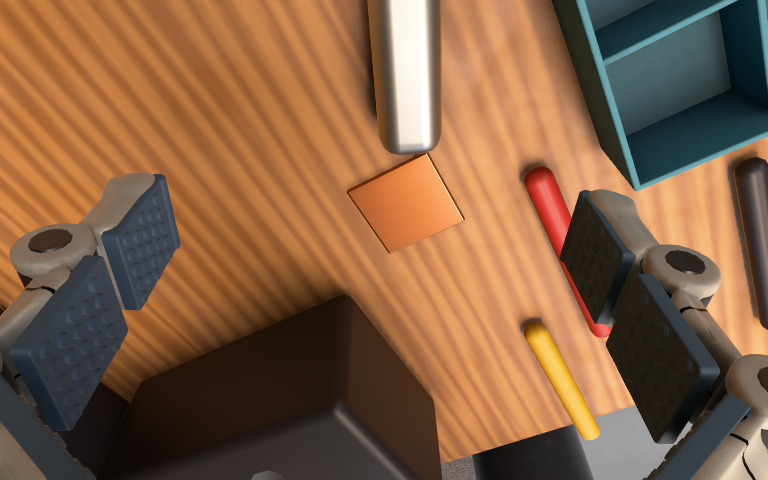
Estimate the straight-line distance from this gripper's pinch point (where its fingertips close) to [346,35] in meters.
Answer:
0.131

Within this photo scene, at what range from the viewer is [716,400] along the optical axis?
89mm

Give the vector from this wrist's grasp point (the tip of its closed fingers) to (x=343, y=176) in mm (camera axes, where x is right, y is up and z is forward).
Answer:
(-19, 28, 140)

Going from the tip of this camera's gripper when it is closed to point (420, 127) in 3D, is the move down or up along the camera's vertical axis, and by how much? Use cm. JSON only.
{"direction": "up", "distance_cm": 4.4}

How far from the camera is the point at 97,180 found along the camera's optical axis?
28.0cm

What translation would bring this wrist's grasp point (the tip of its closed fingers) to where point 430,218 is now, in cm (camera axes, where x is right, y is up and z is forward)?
(2.9, 0.6, 15.3)

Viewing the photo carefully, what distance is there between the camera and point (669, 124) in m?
0.253

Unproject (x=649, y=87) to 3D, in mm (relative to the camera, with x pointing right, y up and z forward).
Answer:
(128, 74, 249)

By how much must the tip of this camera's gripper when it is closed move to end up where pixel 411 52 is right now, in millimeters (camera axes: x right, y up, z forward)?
(14, 71, 72)

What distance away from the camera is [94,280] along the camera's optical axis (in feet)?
0.326

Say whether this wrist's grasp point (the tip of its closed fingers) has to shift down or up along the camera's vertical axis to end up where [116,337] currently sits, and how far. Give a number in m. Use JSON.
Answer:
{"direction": "down", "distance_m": 0.027}

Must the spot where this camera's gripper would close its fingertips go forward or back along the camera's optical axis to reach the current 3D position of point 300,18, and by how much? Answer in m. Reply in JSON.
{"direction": "forward", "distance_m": 0.092}

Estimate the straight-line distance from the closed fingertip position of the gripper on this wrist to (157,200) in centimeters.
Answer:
5.4

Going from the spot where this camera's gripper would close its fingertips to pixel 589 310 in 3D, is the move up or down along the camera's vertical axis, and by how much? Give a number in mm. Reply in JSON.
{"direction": "down", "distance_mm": 24}

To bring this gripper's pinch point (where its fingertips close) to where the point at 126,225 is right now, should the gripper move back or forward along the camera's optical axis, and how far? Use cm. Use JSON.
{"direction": "back", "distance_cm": 2.7}

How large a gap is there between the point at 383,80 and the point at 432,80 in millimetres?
21

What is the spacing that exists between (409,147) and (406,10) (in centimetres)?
5.9

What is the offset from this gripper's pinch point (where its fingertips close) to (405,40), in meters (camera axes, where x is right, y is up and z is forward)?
(0.012, 0.074, 0.069)

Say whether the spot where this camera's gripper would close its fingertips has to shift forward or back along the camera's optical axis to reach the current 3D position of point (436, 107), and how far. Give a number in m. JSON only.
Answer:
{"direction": "forward", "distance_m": 0.090}
